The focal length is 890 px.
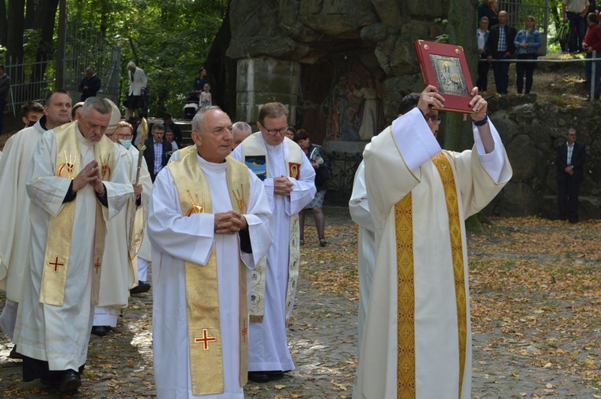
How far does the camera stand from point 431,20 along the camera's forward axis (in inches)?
776

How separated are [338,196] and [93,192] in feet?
50.6

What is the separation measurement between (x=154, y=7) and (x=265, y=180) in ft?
91.7

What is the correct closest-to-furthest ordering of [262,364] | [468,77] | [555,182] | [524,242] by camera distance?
1. [468,77]
2. [262,364]
3. [524,242]
4. [555,182]

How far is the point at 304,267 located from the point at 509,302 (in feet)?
11.2

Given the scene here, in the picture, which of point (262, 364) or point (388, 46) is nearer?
point (262, 364)

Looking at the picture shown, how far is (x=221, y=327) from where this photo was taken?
518 cm

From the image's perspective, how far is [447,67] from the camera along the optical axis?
4875 millimetres

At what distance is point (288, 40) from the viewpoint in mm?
20859

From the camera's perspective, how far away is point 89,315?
6.59m

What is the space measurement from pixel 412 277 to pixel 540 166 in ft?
49.5

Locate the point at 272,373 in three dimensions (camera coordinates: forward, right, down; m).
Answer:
(6.89, -0.22, 1.34)

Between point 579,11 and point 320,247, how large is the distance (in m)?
10.7

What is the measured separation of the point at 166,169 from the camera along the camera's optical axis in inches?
207

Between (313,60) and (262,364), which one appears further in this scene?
(313,60)

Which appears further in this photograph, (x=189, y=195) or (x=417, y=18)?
(x=417, y=18)

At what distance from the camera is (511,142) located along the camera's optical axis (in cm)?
1927

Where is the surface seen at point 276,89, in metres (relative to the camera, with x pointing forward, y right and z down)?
(21.36, -0.56, -2.63)

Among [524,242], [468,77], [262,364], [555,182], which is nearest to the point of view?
[468,77]

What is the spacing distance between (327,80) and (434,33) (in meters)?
4.33

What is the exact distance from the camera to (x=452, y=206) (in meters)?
5.07

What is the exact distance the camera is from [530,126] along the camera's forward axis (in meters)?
19.2

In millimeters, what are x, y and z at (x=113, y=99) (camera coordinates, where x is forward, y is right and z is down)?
(25672, -5364, -2874)
